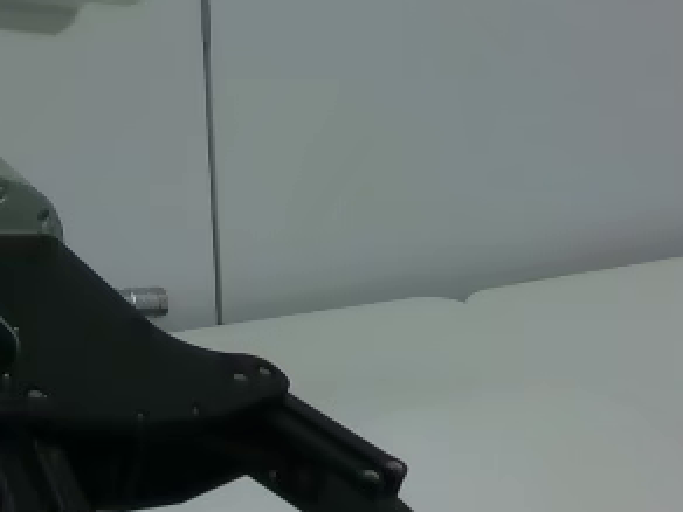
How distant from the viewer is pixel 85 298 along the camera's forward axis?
1.401ft

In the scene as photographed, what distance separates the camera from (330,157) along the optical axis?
910 millimetres

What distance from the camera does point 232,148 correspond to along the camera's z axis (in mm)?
882

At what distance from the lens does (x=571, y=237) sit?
99.7cm

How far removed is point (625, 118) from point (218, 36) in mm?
300

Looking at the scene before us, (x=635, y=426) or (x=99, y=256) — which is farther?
(x=99, y=256)

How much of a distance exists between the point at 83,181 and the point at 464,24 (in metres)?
0.27

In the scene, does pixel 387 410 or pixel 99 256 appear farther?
pixel 99 256

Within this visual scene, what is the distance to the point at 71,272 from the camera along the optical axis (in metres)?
0.44

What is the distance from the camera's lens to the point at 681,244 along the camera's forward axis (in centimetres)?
103.3

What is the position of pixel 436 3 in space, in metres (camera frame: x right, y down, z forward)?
(0.061, -0.162, 0.906)

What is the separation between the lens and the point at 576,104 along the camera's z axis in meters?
0.97

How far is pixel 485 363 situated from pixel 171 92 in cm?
24.8

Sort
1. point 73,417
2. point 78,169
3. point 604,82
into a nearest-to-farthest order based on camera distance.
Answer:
point 73,417, point 78,169, point 604,82

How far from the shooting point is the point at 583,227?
99.8 centimetres

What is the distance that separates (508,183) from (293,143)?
16.0cm

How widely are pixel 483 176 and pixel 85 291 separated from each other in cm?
55.6

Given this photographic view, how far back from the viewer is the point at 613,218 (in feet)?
3.30

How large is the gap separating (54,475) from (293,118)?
552mm

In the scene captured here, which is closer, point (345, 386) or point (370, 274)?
point (345, 386)

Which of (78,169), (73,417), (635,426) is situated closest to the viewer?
(73,417)

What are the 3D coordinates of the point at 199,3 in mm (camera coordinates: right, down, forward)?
(-85, -153, 846)

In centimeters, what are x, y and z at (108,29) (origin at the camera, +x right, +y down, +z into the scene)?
(-13.8, -13.5, 83.0)
